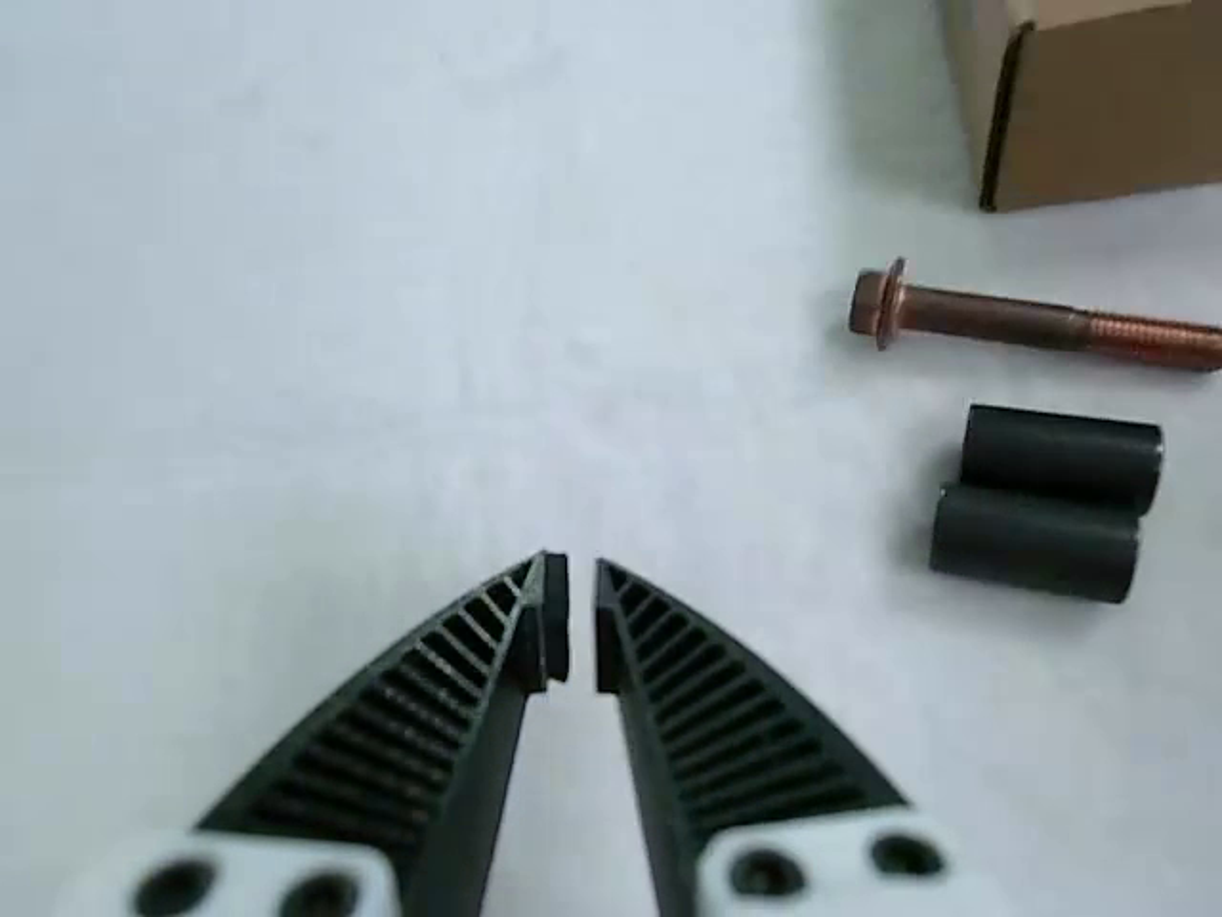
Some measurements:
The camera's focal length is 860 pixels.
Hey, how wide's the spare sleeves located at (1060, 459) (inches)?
About 0.6 in, judging by the image.
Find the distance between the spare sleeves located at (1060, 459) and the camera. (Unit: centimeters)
I'd say 16.0 cm.
